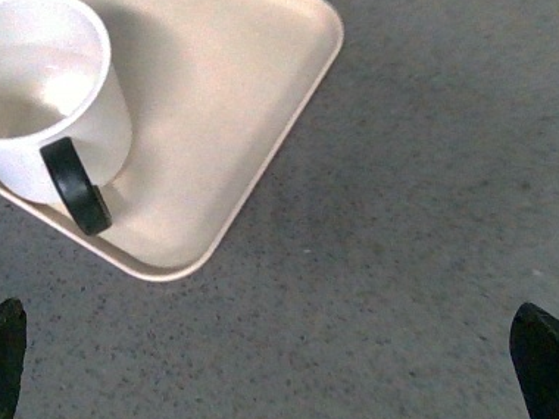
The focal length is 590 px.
Question: Measured only along the gripper's pointing direction, how far away from the fingertips is the mug seen at column 19, row 84 in m? Just the number.
Answer: 0.270

Question: Please say if the mug seen at column 19, row 84 is on the left or right of the tool.
Answer: left

